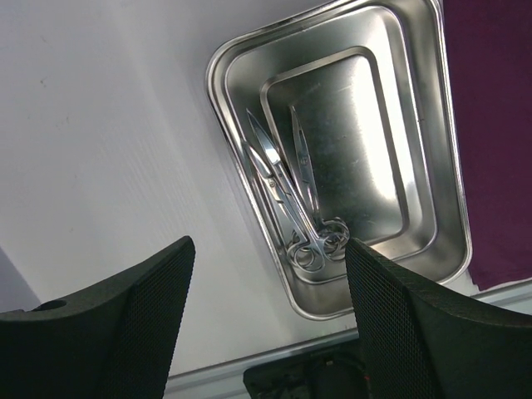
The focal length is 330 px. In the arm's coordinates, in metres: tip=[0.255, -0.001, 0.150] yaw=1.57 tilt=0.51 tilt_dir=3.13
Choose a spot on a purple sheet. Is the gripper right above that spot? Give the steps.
Purple sheet: at (488, 32)
Spot straight below the gripper: (269, 170)
Offset right in the image ~ 0.166 m
Offset up in the image ~ 0.110 m
Image right, in the arm's axes = (cos(yaw), sin(yaw)) = (cos(1.57), sin(1.57)) = (0.001, 1.000)
Image up, in the arm's axes = (-sin(yaw), cos(yaw)) = (-1.000, 0.001)
Move = offset right * image right + offset up * image up = 0.166 * (0.001, 1.000) + 0.110 * (-1.000, 0.001) = (-0.110, 0.166) m
Goal = tip + move = (0.255, -0.001) + (-0.110, 0.166) = (0.145, 0.165) m
Distance to move = sqrt((-0.110)**2 + 0.166**2) = 0.199 m
Lined up (within 0.02 m)? 0.199 >= 0.02, so no
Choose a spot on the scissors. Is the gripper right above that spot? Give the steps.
Scissors: at (307, 253)
Spot straight below the gripper: (269, 170)
Offset right in the image ~ 0.038 m
Offset up in the image ~ -0.082 m
Image right, in the arm's axes = (cos(yaw), sin(yaw)) = (cos(1.57), sin(1.57)) = (0.001, 1.000)
Image up, in the arm's axes = (-sin(yaw), cos(yaw)) = (-1.000, 0.001)
Move = offset right * image right + offset up * image up = 0.038 * (0.001, 1.000) + (-0.082) * (-1.000, 0.001) = (0.082, 0.038) m
Goal = tip + move = (0.255, -0.001) + (0.082, 0.038) = (0.337, 0.037) m
Distance to move = sqrt(0.082**2 + 0.038**2) = 0.090 m
Lined up (within 0.02 m)? 0.090 >= 0.02, so no
